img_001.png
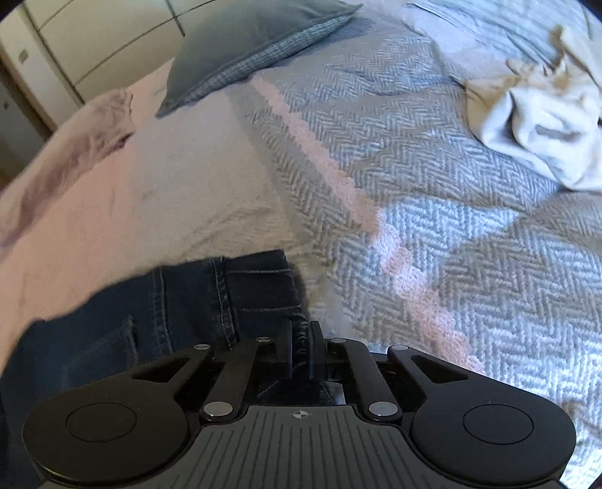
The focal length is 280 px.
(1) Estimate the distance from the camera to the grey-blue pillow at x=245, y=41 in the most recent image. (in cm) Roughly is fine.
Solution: 38
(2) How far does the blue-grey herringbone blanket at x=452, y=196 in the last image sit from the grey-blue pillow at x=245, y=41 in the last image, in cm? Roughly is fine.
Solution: 46
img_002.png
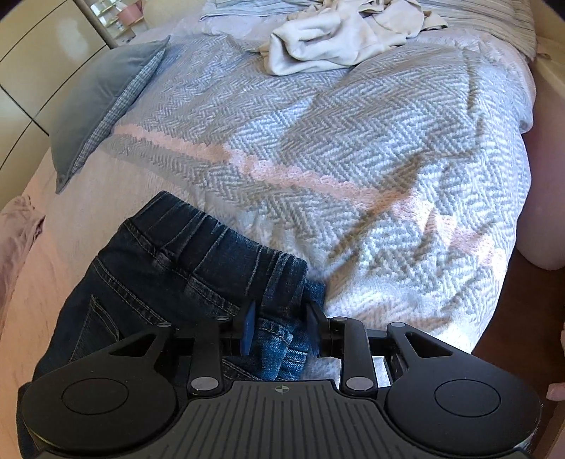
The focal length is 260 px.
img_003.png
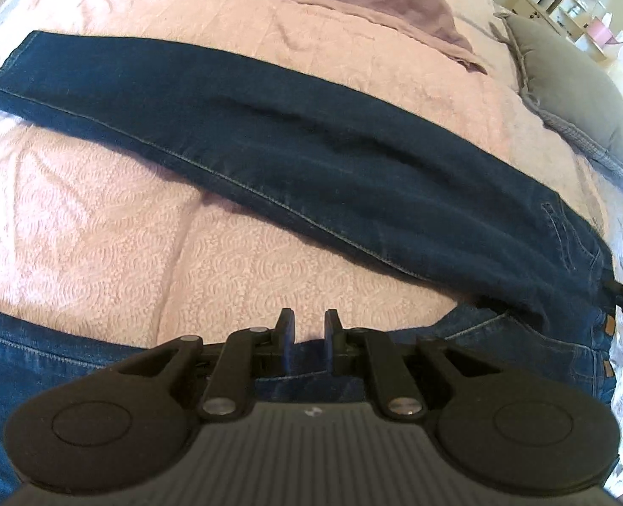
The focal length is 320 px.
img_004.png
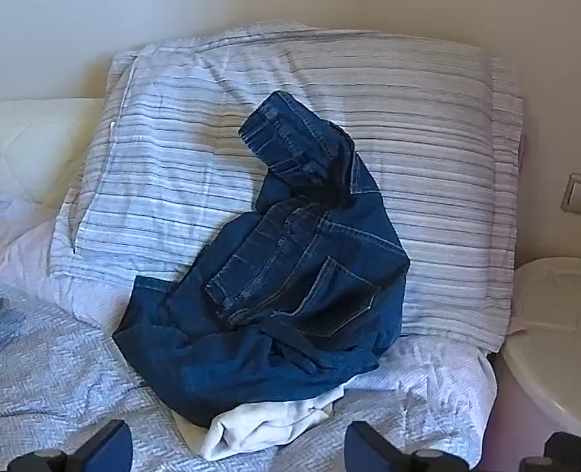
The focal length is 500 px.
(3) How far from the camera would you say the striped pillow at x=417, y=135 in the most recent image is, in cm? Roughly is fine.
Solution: 74
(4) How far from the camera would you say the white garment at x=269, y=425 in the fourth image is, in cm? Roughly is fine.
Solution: 56
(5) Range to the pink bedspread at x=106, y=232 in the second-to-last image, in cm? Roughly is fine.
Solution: 17
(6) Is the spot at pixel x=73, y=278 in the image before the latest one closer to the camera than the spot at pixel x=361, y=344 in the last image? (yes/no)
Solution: yes
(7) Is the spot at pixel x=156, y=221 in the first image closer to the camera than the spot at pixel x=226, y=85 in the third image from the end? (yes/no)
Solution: yes
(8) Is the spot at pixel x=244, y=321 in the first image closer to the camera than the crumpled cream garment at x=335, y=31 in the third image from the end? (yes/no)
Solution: yes
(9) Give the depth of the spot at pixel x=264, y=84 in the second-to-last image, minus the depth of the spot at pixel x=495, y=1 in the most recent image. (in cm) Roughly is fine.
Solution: -56
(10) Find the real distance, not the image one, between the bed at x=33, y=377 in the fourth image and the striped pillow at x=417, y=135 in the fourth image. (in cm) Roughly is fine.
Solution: 67
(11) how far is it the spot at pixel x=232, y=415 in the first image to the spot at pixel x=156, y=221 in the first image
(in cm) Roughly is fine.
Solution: 27
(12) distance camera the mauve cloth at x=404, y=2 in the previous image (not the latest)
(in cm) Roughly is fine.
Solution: 35
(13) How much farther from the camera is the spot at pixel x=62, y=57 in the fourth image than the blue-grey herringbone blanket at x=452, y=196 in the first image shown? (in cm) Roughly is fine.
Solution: 87
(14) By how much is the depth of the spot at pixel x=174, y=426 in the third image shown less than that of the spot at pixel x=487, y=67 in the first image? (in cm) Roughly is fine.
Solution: 19
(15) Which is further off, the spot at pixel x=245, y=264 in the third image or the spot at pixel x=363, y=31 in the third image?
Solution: spot at pixel x=363, y=31 in the third image
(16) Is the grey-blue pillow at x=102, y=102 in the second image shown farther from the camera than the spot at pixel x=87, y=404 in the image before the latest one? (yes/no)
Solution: yes
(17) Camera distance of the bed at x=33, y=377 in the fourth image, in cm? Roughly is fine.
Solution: 62
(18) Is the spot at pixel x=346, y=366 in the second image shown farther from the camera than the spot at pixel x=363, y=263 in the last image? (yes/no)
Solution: no
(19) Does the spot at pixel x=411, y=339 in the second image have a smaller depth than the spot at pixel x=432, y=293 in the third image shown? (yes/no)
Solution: yes
